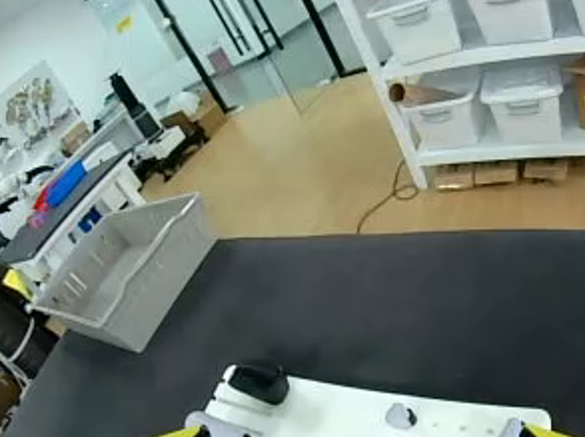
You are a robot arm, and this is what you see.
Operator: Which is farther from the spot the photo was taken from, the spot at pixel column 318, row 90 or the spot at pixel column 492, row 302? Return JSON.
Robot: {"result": "spot at pixel column 318, row 90"}
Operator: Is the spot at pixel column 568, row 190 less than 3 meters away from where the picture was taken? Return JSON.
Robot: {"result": true}
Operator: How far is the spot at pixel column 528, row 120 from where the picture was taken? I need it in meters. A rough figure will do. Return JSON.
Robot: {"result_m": 1.3}
